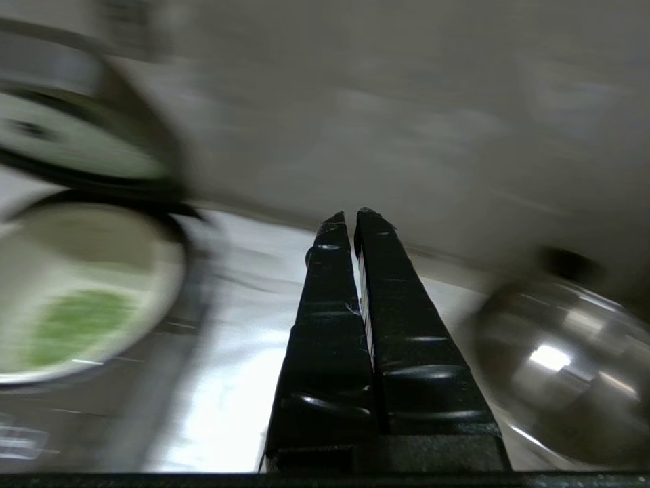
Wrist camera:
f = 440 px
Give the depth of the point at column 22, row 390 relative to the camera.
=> Around 0.330 m.
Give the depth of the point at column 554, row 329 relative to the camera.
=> Around 0.592 m.
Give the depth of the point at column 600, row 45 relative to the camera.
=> Around 0.468 m.
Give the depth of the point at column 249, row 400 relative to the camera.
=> Around 0.521 m.
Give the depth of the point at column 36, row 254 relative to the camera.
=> Around 0.516 m.
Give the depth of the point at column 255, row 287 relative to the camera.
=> Around 0.631 m.
